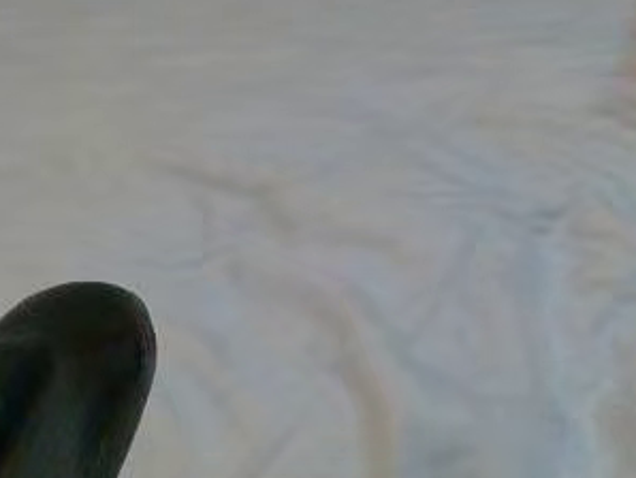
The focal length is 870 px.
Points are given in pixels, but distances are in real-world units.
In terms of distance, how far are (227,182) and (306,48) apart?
182 millimetres

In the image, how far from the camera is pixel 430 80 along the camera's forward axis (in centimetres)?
55.1

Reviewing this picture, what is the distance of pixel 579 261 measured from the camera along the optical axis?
38.8 centimetres

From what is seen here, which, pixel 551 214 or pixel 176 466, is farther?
pixel 551 214

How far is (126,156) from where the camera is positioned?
19.67 inches

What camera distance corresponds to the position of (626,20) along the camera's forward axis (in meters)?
0.598

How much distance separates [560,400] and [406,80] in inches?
11.16

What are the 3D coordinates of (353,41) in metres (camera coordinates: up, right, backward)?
(0.139, 0.025, -0.616)

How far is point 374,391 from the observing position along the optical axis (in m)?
0.330

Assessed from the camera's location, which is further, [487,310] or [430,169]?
[430,169]

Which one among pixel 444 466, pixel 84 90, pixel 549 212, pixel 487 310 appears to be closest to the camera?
pixel 444 466

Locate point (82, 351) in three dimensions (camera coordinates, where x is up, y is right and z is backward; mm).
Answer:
(-11, -22, -84)

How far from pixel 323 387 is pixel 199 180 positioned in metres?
0.178

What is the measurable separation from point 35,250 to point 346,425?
0.192m

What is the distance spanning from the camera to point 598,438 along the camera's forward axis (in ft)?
1.021

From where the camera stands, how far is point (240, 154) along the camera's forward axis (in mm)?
492

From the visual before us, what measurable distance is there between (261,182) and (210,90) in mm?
128

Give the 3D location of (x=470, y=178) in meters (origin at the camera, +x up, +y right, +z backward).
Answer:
(0.031, 0.079, -0.451)

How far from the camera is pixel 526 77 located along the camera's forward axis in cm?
54.0

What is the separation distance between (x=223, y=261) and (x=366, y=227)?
71mm

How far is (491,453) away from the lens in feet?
1.006

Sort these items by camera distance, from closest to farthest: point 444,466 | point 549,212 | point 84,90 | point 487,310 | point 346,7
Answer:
point 444,466, point 487,310, point 549,212, point 84,90, point 346,7

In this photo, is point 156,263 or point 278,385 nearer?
point 278,385
